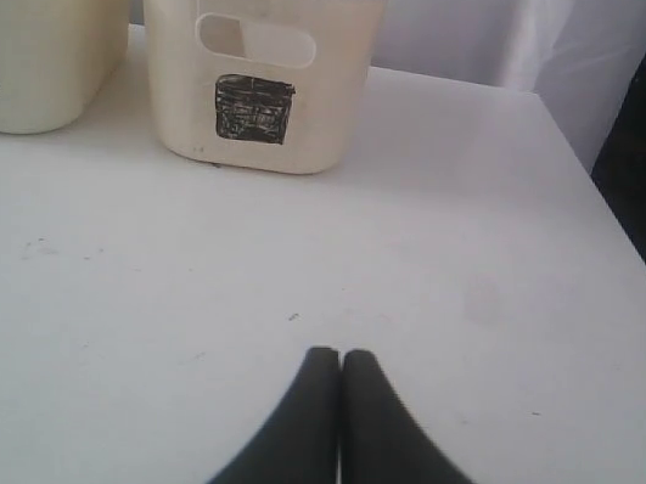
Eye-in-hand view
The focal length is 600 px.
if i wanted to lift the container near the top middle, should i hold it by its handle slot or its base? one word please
slot
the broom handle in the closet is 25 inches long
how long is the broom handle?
the broom handle is 25 inches long.
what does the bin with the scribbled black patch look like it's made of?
it looks like it's made of plastic.
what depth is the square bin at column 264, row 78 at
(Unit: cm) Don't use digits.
Forty-two centimetres
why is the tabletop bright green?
the tabletop isn't green, it's a whitish grey.
